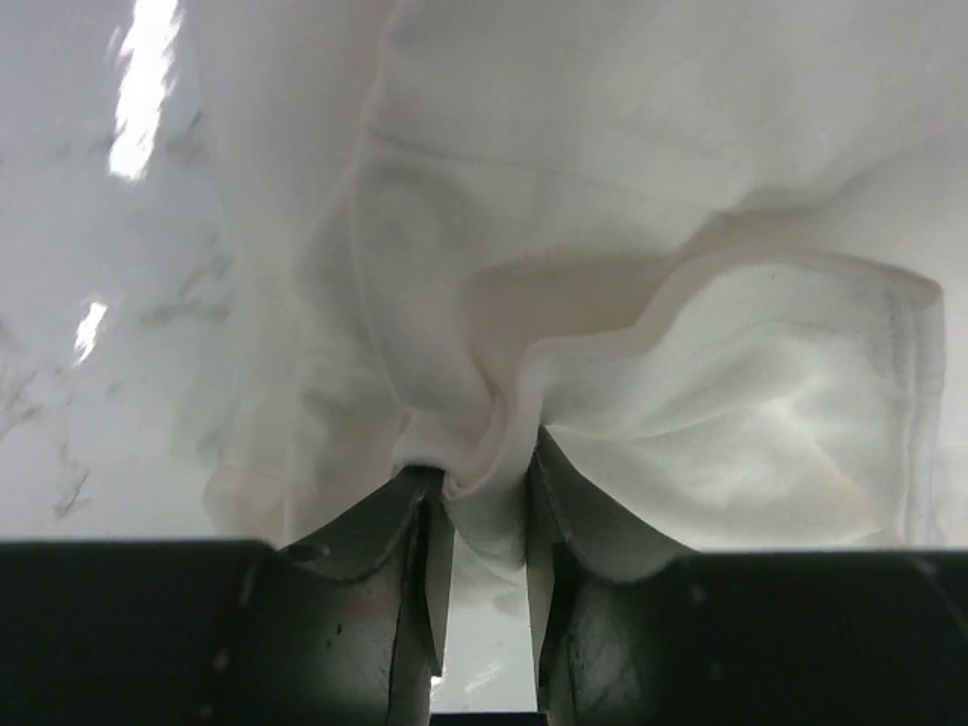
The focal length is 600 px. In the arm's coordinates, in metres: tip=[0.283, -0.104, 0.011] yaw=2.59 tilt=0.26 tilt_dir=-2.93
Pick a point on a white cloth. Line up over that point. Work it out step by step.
White cloth: at (599, 210)
Spot straight below the gripper: (485, 439)
Gap right in the picture ≈ 0.024 m
Gap up in the picture ≈ 0.058 m
Picture right, in the arm's axes = (cos(yaw), sin(yaw)) = (cos(2.59), sin(2.59)) = (-0.852, 0.524)
Picture up, in the arm's axes = (-sin(yaw), cos(yaw)) = (-0.524, -0.852)
Move = gap right × picture right + gap up × picture up = 0.024 × (-0.852, 0.524) + 0.058 × (-0.524, -0.852) = (-0.051, -0.037) m
Goal = tip + move = (0.283, -0.104) + (-0.051, -0.037) = (0.232, -0.141) m
Length of the move = √((-0.051)² + (-0.037)²) = 0.063 m
Lined up before the move (within 0.02 m)? 0.063 ≥ 0.02, so no
